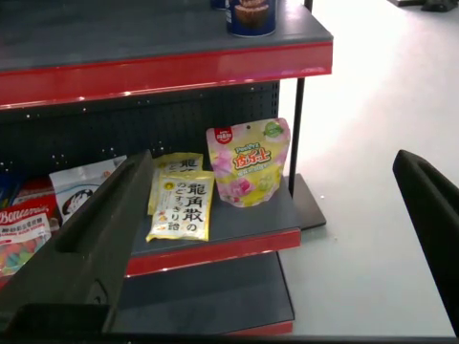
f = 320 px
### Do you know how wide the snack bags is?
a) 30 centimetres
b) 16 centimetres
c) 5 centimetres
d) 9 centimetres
b

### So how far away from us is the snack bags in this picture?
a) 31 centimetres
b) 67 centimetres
b

